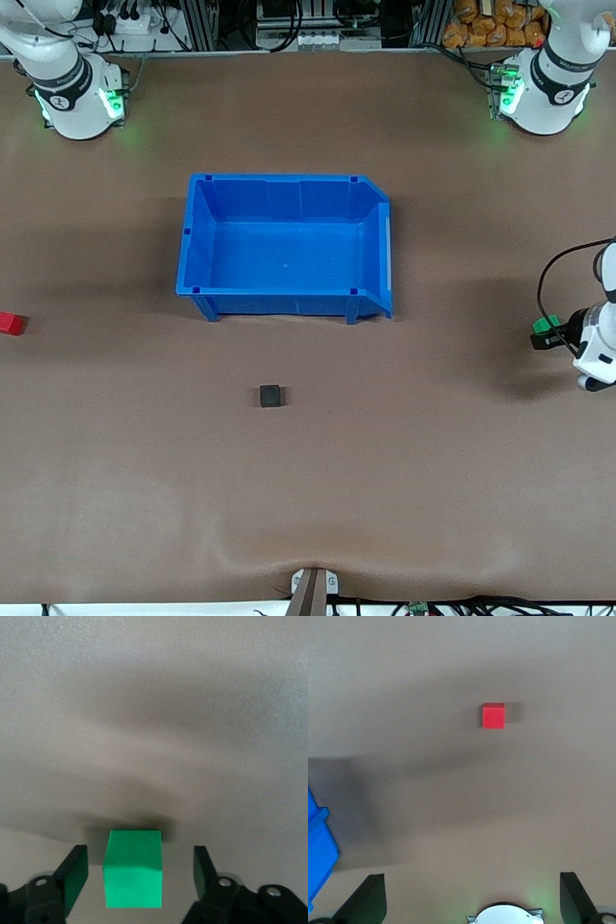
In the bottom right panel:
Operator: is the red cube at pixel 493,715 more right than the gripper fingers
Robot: Yes.
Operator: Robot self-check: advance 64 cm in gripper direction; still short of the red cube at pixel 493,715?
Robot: No.
